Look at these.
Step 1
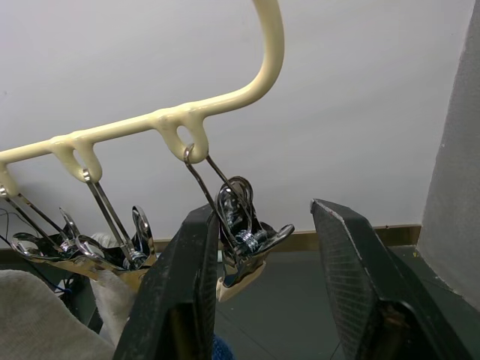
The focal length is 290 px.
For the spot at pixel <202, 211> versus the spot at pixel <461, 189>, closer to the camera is the spot at pixel <202, 211>.
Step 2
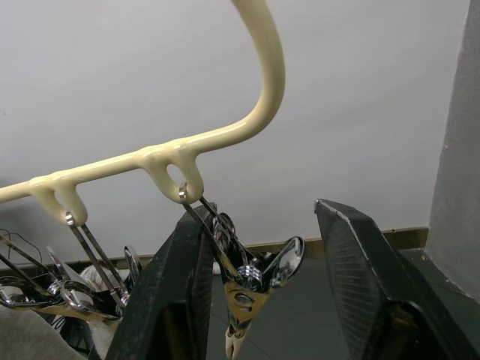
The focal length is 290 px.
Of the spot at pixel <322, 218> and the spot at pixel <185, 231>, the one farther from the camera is the spot at pixel <322, 218>.
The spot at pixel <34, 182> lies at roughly 10 centimetres from the camera.
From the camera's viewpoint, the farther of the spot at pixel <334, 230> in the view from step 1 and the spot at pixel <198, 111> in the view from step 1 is the spot at pixel <198, 111> in the view from step 1.
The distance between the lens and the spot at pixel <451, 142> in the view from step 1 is 74 centimetres.
